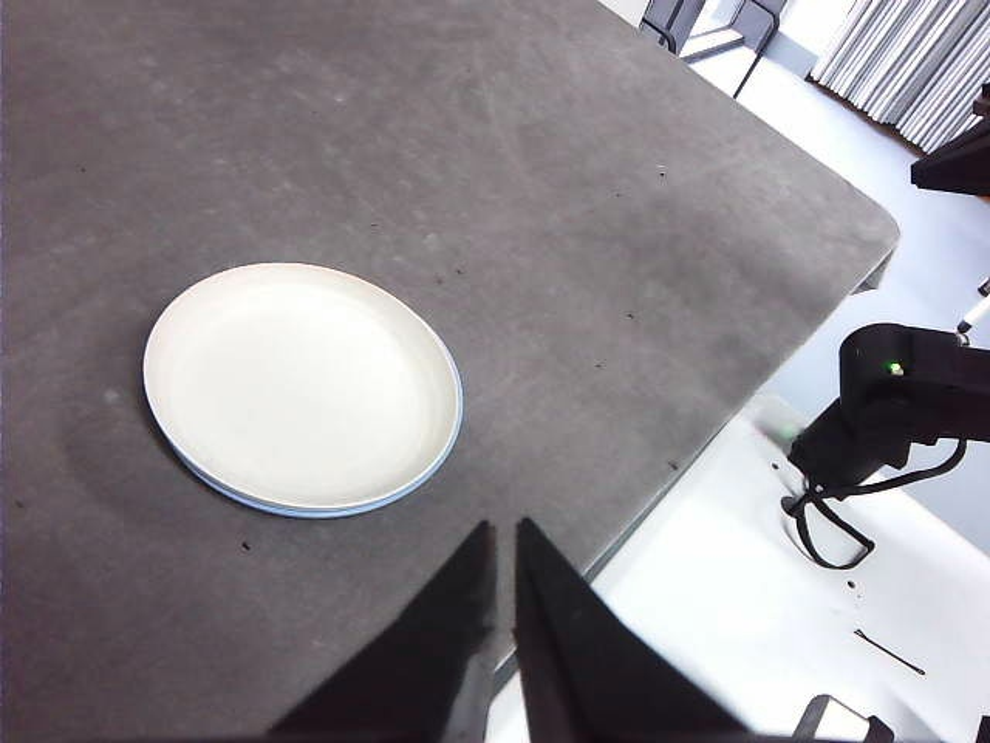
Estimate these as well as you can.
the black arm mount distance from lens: 503 millimetres
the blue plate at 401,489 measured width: 209 millimetres
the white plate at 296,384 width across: 209 millimetres
